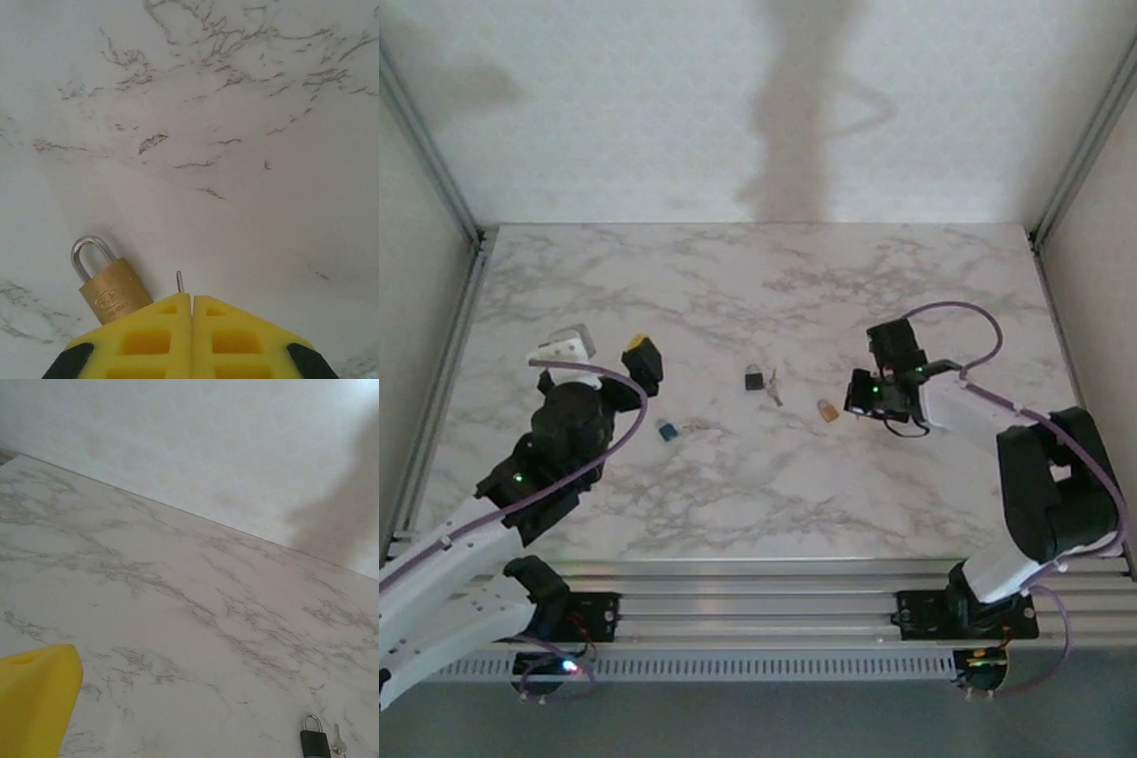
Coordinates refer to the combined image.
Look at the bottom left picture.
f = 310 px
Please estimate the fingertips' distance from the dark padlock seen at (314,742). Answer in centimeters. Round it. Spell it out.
thirty-two centimetres
